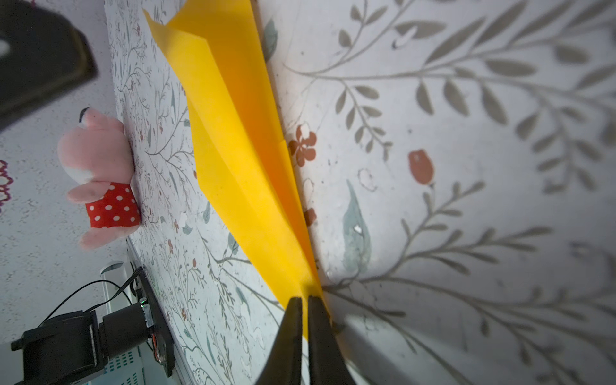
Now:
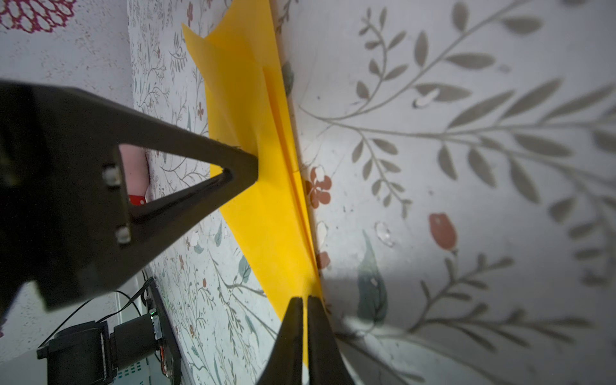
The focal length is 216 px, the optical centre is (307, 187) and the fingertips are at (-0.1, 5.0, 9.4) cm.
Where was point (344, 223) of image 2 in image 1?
[329, 176]
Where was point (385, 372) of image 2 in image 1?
[370, 313]
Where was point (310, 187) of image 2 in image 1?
[296, 146]
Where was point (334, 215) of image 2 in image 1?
[319, 170]
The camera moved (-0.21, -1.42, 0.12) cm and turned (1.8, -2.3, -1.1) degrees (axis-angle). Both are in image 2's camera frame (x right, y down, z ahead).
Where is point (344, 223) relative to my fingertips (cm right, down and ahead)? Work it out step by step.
Match in image 1: (329, 176)
Lens distortion: small
With the camera's turn undone = (329, 176) rotated by (-1.8, 2.3, 1.1) degrees = (338, 183)
Shift in y = 183 - 223 = -40 px
Pixels from centre = 183 - 187 = -4 px
Depth = (focal length * move down - pixels from centre * move ahead) / shift = (216 * (-1.42) - (-4) * 0.12) / (-40) = (-306.72 - (-0.48)) / (-40) = -306.24 / (-40) = 7.7 cm
Right of the camera = (x - centre x) * depth / focal length = (344 - 307) * 7.7 / 216 = 1.3 cm
Down from the camera = (y - centre y) * depth / focal length = (223 - 187) * 7.7 / 216 = 1.3 cm
Offset = (right, down, depth) - fingertips = (1.3, 1.3, 7.7) - (-0.1, 5.0, 9.4) = (1.4, -3.7, -1.7) cm
If I closed now, would that point be between the fingertips? no
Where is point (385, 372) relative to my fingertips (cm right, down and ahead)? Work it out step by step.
Match in image 1: (370, 313)
Lens distortion: small
With the camera's turn undone = (370, 313) rotated by (-1.8, 2.3, 1.1) degrees = (378, 325)
Shift in y = 325 - 372 = -47 px
Pixels from centre = 325 - 187 = 138 px
Depth = (focal length * move down - pixels from centre * move ahead) / shift = (216 * (-1.42) - 138 * 0.12) / (-47) = (-306.72 - 16.56) / (-47) = -323.28 / (-47) = 6.9 cm
Right of the camera: about 2.5 cm
Down from the camera: about 5.5 cm
Offset = (right, down, depth) - fingertips = (2.5, 5.5, 6.9) - (-0.1, 5.0, 9.4) = (2.6, 0.5, -2.5) cm
If I closed now, would that point be between the fingertips? maybe
